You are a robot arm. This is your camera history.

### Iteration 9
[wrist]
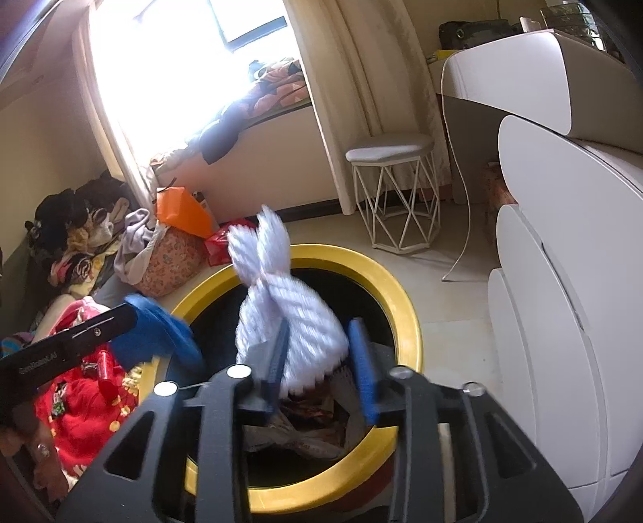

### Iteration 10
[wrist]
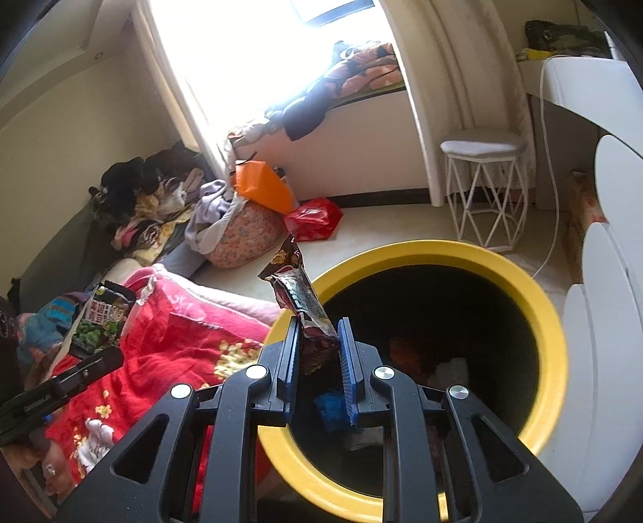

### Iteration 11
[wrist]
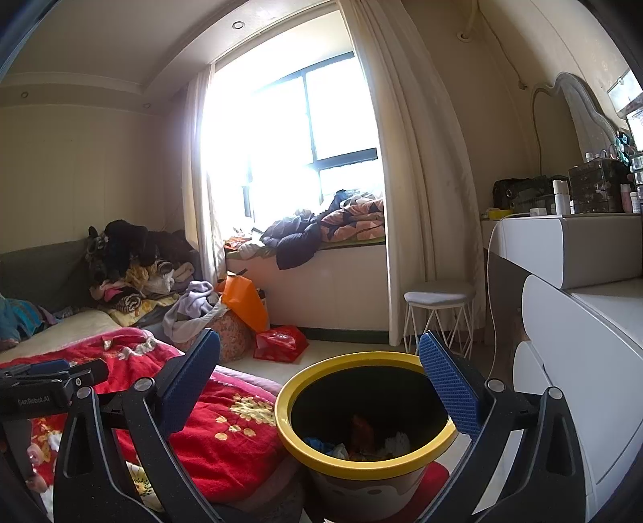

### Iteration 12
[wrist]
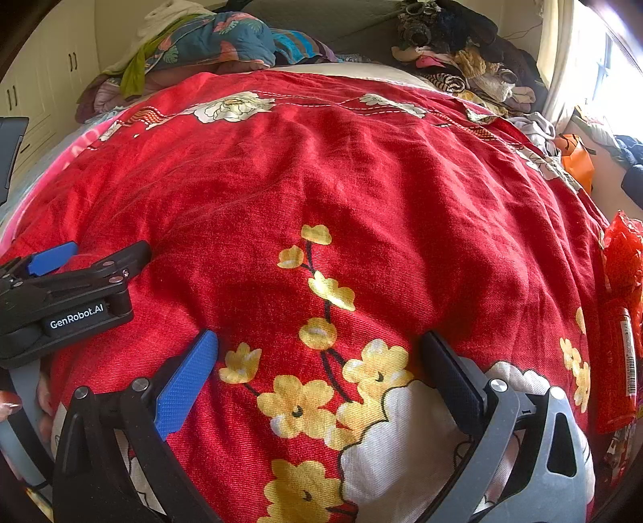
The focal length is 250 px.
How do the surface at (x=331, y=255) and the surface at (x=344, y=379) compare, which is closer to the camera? The surface at (x=344, y=379).
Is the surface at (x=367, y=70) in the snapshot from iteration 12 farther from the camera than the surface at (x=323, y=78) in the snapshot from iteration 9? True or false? True.
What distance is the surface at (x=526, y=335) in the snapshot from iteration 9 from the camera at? 0.342 meters.
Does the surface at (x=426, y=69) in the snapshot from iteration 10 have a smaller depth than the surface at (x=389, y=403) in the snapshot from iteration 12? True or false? False.
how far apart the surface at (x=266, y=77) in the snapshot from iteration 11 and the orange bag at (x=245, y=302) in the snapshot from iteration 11 2.470 meters.
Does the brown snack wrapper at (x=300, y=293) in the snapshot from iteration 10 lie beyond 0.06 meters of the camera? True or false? True.
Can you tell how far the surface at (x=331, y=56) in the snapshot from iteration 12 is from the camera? 1.005 meters.
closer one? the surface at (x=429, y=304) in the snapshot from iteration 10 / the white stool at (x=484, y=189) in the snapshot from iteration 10 The surface at (x=429, y=304) in the snapshot from iteration 10.
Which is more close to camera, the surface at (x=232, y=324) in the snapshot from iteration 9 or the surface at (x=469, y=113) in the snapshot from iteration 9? The surface at (x=232, y=324) in the snapshot from iteration 9.
